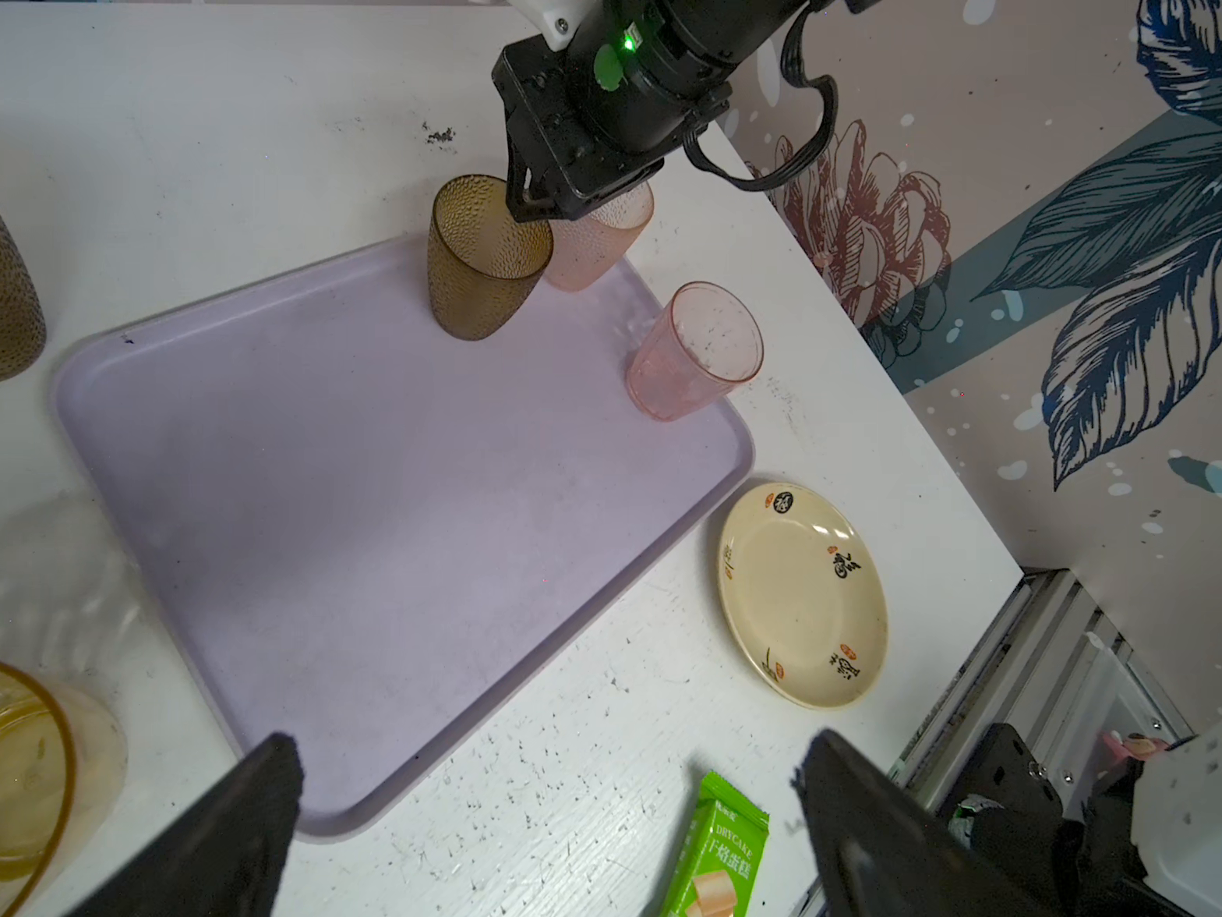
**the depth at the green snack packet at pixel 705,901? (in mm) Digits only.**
284

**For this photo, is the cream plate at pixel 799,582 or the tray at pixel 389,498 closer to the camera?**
tray

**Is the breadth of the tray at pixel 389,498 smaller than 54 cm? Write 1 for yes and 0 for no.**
1

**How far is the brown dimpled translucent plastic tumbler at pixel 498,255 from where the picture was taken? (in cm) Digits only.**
36.5

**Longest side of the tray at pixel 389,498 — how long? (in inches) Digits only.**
15.2

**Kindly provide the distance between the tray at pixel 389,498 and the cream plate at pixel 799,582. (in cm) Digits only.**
30.3

